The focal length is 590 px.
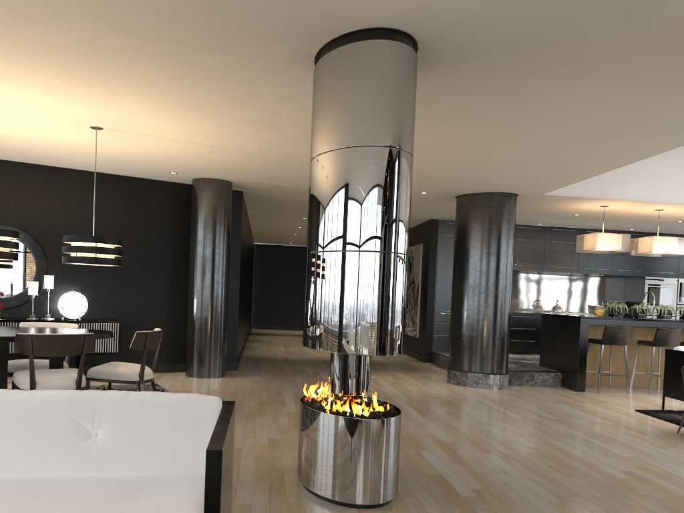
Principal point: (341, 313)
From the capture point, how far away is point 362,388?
12.1ft

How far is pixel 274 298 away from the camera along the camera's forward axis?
19.0 metres

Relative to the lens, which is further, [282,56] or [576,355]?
[576,355]

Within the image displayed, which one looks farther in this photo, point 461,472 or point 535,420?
point 535,420

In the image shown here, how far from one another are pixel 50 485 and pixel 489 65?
3401 mm

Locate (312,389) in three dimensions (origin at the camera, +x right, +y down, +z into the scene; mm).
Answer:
(-196, 512, 3970)

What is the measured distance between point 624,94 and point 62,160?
248 inches

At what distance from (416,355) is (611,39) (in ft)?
28.8

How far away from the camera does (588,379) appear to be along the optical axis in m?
8.97

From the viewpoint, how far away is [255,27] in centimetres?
336

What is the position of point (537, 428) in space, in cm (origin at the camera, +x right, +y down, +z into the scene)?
(192, 114, 580)

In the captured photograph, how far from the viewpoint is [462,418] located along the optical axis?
20.1 feet

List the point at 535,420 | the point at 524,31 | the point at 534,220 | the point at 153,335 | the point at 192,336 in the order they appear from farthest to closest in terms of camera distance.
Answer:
the point at 534,220 > the point at 192,336 > the point at 535,420 > the point at 153,335 > the point at 524,31

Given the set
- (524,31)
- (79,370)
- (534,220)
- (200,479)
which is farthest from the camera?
(534,220)

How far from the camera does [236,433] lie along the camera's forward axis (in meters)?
5.06

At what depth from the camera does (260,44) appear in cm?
360

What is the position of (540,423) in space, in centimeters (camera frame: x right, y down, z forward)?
(204, 113, 607)

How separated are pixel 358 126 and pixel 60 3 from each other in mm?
1731

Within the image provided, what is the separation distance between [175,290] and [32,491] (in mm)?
6665

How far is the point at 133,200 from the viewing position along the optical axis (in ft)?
26.8

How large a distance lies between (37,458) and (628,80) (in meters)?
4.08

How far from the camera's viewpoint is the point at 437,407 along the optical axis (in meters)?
6.71

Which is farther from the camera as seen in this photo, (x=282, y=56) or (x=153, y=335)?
(x=153, y=335)
